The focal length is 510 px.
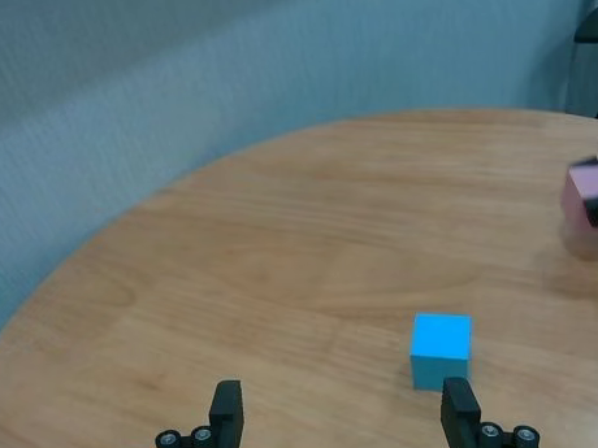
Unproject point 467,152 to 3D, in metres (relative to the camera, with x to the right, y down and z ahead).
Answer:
(0.153, -0.065, 0.463)

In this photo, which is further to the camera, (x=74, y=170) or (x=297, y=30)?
(x=297, y=30)

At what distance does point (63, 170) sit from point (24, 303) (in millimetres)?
121

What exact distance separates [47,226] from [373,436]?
13.90 inches

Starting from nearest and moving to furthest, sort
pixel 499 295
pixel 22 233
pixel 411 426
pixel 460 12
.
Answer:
pixel 411 426, pixel 499 295, pixel 22 233, pixel 460 12

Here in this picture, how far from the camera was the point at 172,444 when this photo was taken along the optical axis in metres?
0.141

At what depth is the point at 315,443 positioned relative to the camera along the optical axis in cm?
26.5

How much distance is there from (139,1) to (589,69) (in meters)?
1.179

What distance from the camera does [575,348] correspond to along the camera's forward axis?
0.277 m

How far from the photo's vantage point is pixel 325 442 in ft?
0.869

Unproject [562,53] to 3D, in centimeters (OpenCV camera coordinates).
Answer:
(62.6, -40.4, 121.5)

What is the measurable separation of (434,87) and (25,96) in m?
0.637

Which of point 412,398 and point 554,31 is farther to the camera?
point 554,31

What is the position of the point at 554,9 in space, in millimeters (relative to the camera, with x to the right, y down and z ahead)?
(553, -463, 1112)

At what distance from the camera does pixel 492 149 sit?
45.8 centimetres

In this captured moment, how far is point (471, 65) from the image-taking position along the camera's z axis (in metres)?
0.922

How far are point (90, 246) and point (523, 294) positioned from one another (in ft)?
1.221

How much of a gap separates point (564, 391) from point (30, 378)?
0.340 m

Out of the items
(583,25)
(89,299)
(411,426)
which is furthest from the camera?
(583,25)

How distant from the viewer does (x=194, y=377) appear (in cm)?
32.2

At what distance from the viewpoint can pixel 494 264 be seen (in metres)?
0.343

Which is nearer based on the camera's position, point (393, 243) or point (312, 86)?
point (393, 243)

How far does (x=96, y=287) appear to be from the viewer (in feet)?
1.384
